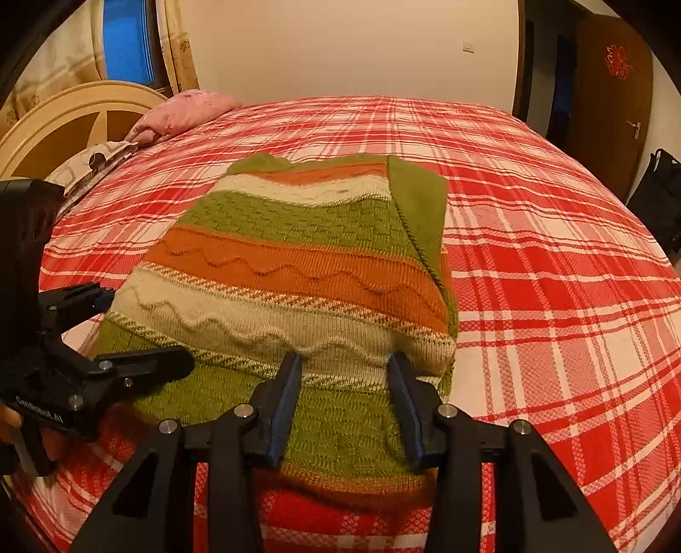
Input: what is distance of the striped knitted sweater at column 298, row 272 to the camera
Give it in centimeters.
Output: about 13.4 centimeters
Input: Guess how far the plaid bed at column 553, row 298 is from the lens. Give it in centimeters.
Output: about 15.4 centimeters
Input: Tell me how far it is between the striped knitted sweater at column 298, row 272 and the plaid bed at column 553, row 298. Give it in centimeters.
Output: about 18.7 centimeters
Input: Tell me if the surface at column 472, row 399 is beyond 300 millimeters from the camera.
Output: no
